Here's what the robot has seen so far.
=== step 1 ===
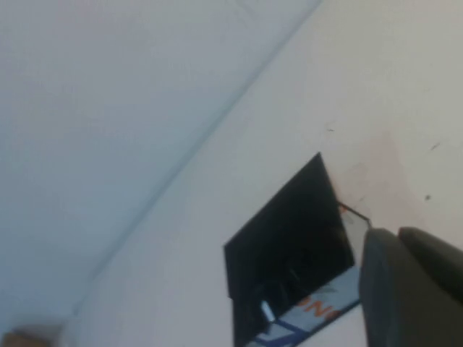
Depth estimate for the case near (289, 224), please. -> 16.4 in
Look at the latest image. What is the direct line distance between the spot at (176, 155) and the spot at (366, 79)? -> 17.9 in
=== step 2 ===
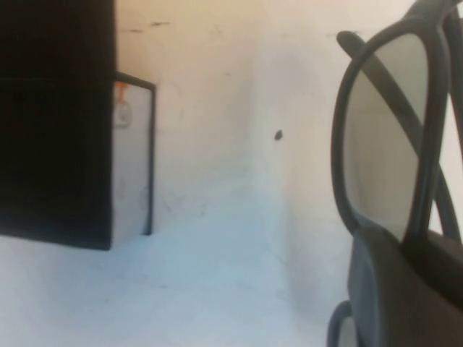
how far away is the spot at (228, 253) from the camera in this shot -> 6.9 in
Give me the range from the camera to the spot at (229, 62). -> 6.8 in
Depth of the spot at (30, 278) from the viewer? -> 8.0 in
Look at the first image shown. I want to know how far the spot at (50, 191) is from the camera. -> 34.2 in
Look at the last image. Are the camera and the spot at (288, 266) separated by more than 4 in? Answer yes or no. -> Yes
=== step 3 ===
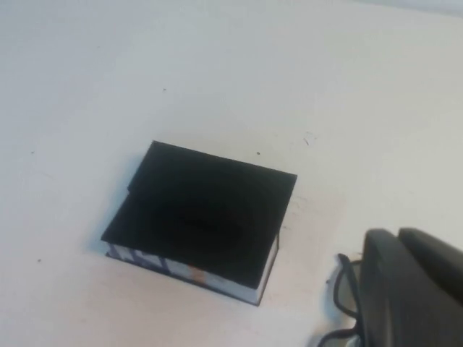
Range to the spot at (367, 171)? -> 19.2 in
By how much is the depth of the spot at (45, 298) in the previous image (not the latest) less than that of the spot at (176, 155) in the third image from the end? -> 25.9 in
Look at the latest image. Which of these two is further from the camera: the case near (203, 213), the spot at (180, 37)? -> The spot at (180, 37)
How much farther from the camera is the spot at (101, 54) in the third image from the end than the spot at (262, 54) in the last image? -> 3.8 in
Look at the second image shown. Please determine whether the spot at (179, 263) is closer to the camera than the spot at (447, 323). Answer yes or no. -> No
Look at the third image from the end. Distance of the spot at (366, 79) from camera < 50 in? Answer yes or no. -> Yes
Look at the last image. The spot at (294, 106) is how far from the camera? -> 21.9 in
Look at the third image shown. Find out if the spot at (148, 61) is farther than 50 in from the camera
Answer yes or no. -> No
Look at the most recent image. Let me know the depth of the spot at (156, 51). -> 25.6 in
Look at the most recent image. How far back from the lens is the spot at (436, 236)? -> 17.0 in
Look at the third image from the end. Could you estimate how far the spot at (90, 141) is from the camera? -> 32.0 in
